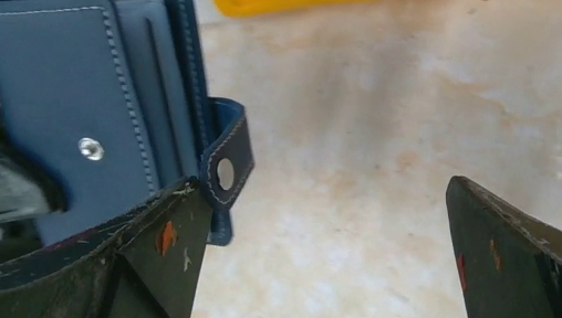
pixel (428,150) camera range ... 10.2in
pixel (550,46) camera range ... 8.5in
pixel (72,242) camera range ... 3.9in
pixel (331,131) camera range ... 11.9in
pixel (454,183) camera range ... 5.5in
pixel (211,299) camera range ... 14.7in
